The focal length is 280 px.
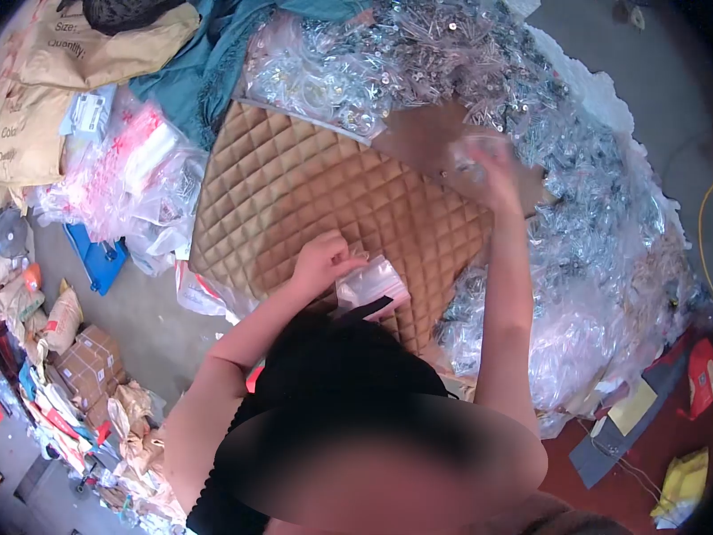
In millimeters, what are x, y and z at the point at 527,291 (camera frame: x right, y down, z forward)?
(269, 36, 369)

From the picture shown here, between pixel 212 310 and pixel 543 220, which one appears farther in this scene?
pixel 212 310

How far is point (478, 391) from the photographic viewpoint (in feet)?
1.091

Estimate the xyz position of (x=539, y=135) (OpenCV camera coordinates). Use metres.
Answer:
(0.412, -0.296, 0.459)

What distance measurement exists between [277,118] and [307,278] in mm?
304

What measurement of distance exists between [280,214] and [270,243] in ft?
0.234

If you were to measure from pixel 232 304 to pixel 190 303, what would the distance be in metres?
0.242

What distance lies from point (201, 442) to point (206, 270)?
0.483 m

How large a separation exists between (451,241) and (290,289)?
377 millimetres

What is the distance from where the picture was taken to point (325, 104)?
0.476 metres

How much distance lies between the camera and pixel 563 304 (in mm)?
534

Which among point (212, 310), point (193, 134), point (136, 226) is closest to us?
point (193, 134)

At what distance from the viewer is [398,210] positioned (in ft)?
1.898

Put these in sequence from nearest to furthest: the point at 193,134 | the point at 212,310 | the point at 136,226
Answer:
the point at 193,134 → the point at 136,226 → the point at 212,310

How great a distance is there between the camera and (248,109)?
0.390 metres

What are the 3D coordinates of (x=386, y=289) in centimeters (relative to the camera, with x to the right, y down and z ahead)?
(6.6, 4.8, 60.2)

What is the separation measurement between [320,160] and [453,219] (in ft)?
1.033

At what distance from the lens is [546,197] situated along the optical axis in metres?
0.564

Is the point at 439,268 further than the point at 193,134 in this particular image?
Yes

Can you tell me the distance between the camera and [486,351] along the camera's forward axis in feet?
1.261

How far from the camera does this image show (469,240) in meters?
0.595

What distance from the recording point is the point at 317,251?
0.420m
